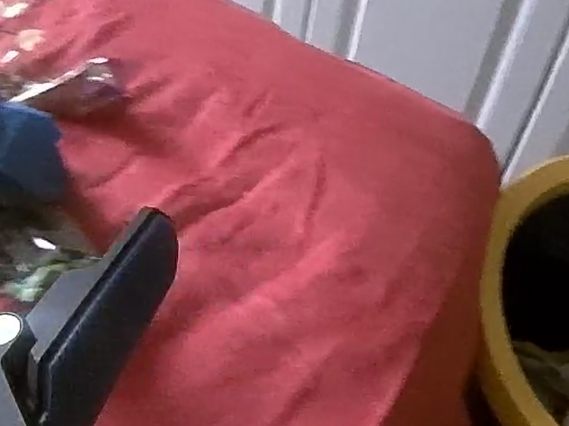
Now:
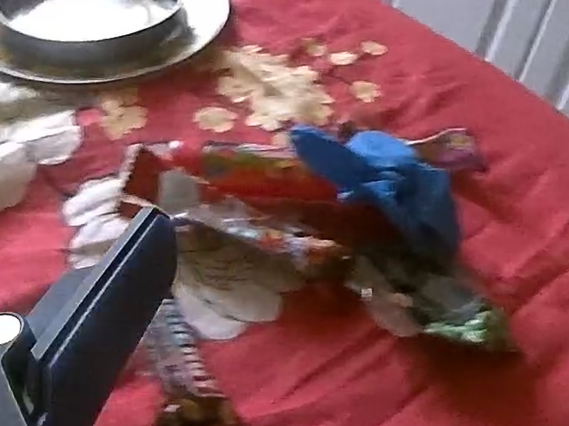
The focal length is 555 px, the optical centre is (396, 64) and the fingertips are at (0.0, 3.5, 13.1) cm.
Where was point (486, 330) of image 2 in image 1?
[41, 287]
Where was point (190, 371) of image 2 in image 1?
out of view
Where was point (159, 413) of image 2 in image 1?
out of view
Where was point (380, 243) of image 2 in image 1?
out of view
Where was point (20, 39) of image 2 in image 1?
out of view
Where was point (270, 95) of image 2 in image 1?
out of view
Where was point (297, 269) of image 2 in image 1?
out of view
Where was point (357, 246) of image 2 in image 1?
out of view
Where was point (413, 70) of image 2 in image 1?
[84, 7]
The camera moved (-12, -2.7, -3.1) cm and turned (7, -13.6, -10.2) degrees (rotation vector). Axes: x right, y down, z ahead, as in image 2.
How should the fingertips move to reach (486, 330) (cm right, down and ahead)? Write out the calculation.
Same point in image 1: (41, 287)
Lens distortion: too large to triangulate
Depth ≈ 18.3 cm
Right of the camera ≈ 3.3 cm
Down from the camera ≈ 9.7 cm
Offset = (right, down, depth) - fingertips = (3.3, 9.7, 18.3) - (0.0, 3.5, 13.1) = (3.3, 6.2, 5.2) cm
Between the fingers? no
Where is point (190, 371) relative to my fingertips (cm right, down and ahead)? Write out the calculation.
Same point in image 1: out of view, so can't triangulate
Depth ≈ 15.4 cm
Right of the camera ≈ -6.8 cm
Down from the camera ≈ 10.2 cm
Offset = (right, down, depth) - fingertips = (-6.8, 10.2, 15.4) - (0.0, 3.5, 13.1) = (-6.8, 6.7, 2.3) cm
Between the fingers? no
